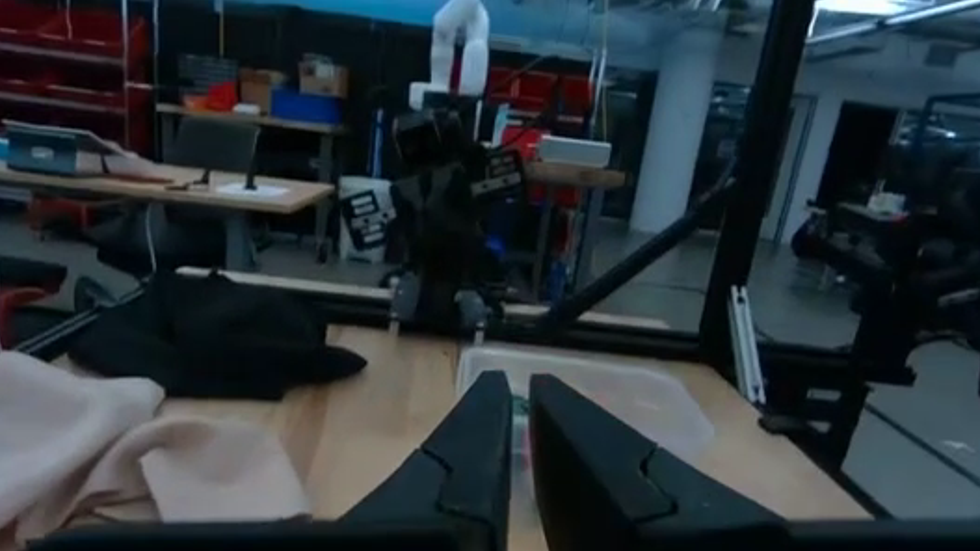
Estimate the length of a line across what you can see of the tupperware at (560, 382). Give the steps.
Actual size ≈ 19.5 cm
Edge pixels: (461, 355), (712, 425)
Size in the image = √((712 − 461)² + (425 − 355)²) = 261 px
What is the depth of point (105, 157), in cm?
244.3
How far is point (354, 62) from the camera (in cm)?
476.3
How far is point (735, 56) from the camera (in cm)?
502.8
